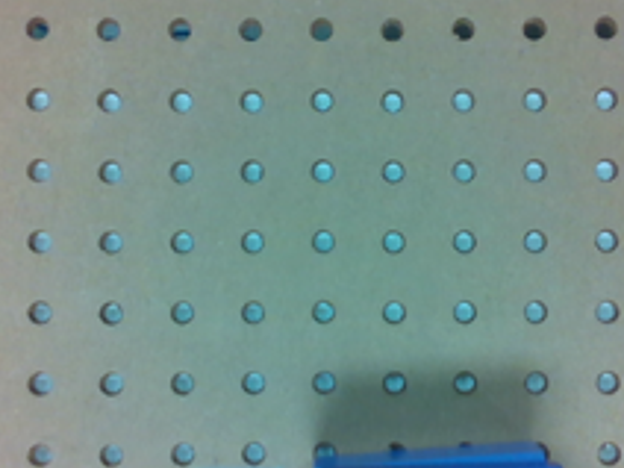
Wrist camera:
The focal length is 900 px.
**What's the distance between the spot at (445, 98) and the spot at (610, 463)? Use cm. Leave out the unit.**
14.4

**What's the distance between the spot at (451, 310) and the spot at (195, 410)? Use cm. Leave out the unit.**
9.9

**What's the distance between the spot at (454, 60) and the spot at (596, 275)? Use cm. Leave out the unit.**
9.2

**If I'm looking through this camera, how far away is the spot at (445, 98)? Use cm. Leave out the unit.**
32.7

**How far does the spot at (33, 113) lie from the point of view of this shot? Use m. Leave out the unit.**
0.330

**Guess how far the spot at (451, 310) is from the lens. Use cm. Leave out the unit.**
32.4

